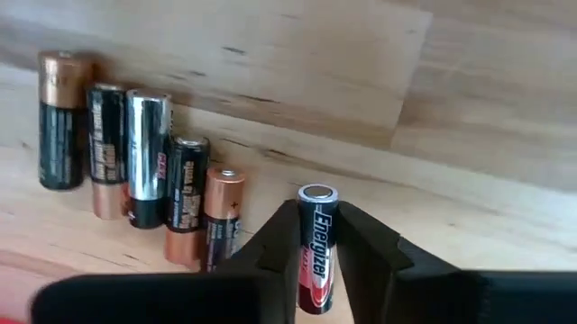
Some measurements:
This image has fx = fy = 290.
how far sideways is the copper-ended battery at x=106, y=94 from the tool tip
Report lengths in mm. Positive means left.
72
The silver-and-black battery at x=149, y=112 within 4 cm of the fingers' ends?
No
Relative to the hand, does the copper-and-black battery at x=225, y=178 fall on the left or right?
left
